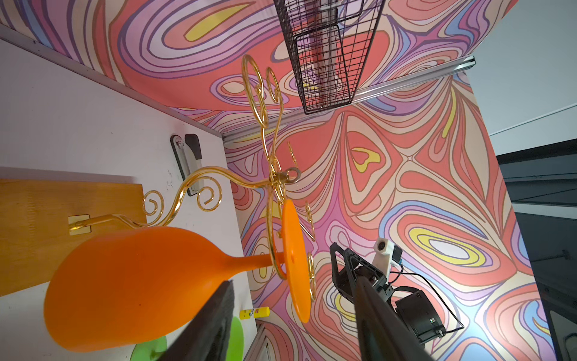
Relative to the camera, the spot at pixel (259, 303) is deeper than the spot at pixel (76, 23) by 19.6 inches.
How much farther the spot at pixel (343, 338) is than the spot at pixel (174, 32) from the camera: 14.4 inches.
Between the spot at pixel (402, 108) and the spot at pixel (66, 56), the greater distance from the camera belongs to the spot at pixel (402, 108).
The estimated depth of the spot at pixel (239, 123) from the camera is 31.9 inches.
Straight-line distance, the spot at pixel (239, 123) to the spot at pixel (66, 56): 19.4 inches.
